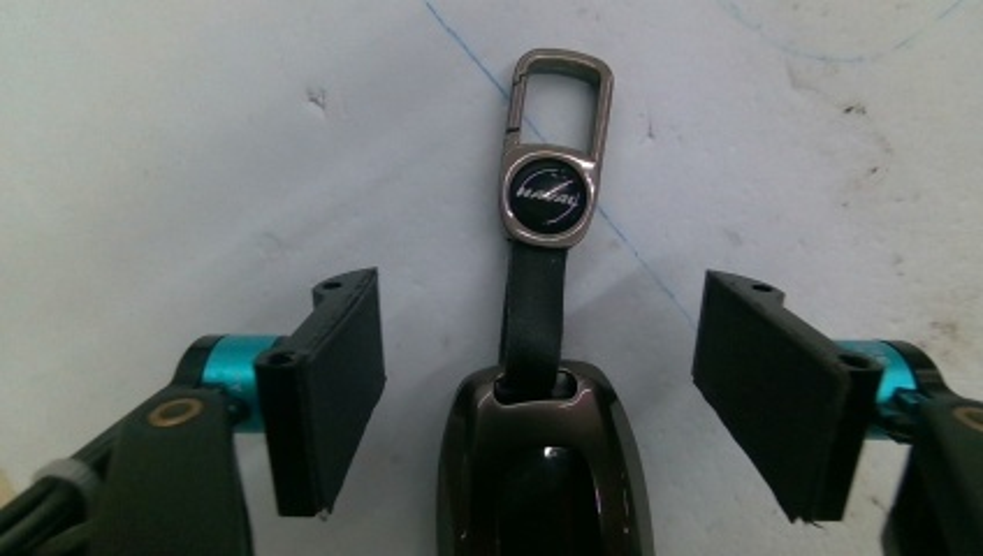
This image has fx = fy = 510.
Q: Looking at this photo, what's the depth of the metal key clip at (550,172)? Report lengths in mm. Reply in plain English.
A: From where the picture was taken, the metal key clip at (550,172) is about 102 millimetres away.
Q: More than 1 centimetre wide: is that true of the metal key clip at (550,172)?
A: Yes
